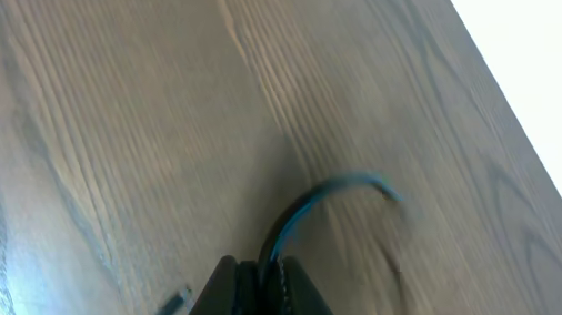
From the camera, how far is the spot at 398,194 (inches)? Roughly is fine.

I'd say 15 in.

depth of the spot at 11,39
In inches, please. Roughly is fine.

It's roughly 11 in from the lens.

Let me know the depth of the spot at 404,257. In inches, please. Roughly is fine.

The camera is 15 in from the spot at 404,257.

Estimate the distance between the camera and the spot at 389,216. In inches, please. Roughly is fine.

15 in or so.

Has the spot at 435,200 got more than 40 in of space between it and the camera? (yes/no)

no

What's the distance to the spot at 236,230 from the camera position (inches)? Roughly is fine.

I'd estimate 12 in.

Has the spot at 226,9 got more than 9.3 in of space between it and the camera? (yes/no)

yes

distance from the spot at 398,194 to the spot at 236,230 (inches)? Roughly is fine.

Looks like 7 in.

